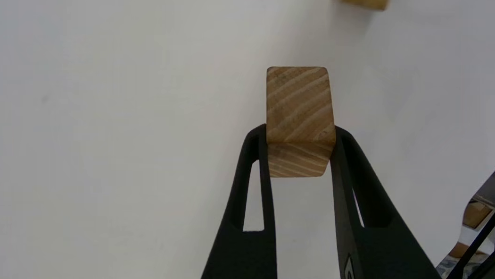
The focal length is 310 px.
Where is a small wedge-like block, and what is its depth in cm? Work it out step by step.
Position in the image: (299, 121)
Edge pixels: (266, 122), (334, 122)
Apparent size = 334 - 266 = 68 px
True size ≈ 2.6 cm
Depth = focal length * true size / apparent size = 310 * 2.6 / 68 = 11.9 cm
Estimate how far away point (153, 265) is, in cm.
36.0
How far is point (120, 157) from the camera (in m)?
0.302
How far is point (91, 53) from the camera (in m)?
0.261
